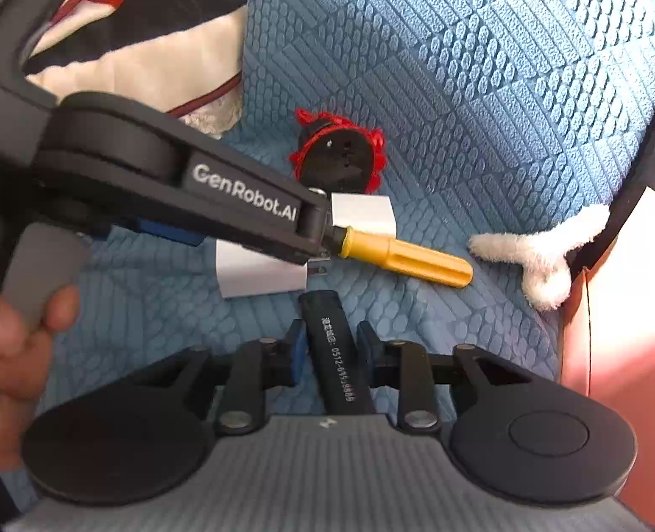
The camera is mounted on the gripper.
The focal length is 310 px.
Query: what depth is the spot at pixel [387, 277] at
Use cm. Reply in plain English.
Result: It's 20.2 cm away.
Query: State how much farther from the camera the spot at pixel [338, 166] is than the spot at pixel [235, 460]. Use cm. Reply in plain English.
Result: That's about 17.5 cm.
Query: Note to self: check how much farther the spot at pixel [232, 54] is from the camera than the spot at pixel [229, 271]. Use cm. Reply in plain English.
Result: Around 7.7 cm deeper.
